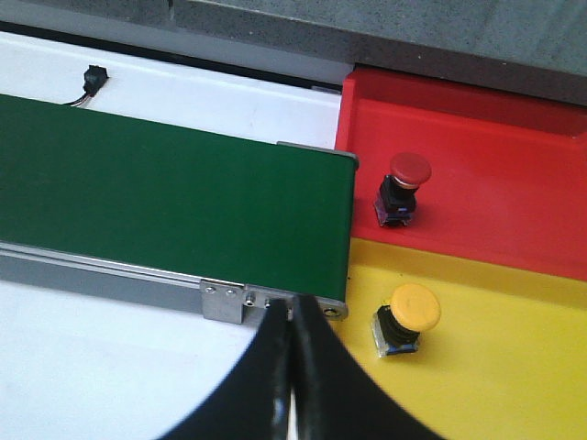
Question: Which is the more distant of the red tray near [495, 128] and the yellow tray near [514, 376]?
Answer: red tray

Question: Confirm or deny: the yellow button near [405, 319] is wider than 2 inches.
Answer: no

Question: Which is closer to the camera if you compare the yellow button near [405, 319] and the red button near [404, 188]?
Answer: yellow button

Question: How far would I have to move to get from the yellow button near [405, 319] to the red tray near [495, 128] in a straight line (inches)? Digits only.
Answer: 13.6

